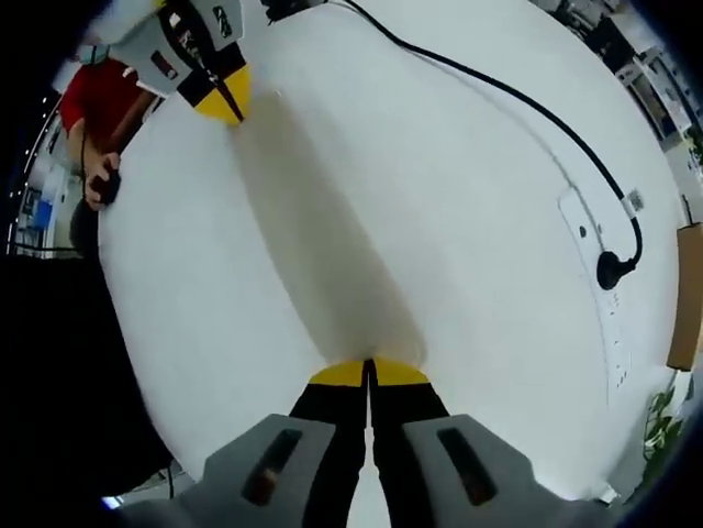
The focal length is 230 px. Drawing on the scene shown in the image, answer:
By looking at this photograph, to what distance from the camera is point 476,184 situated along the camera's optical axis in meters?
0.153

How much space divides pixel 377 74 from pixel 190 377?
1.131ft

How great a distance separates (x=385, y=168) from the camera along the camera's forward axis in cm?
16.0

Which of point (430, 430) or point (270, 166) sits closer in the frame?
point (430, 430)

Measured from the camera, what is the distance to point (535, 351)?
13.6cm

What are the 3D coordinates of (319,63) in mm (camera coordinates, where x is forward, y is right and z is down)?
(179, -47, -206)

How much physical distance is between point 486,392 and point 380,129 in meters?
0.220

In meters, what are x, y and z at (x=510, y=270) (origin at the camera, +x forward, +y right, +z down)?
(0.145, 0.107, 0.009)

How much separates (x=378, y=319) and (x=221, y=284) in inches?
4.97

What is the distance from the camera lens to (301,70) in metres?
0.180

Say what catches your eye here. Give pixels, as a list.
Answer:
- flat white strip [599, 288]

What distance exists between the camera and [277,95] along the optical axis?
0.178m

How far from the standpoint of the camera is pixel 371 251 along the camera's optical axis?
15.4 centimetres

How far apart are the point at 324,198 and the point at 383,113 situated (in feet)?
0.290

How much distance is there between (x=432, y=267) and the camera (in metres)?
0.150

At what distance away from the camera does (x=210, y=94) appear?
0.098 m

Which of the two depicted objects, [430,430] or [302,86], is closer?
[430,430]

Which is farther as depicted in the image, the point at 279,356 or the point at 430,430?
the point at 279,356
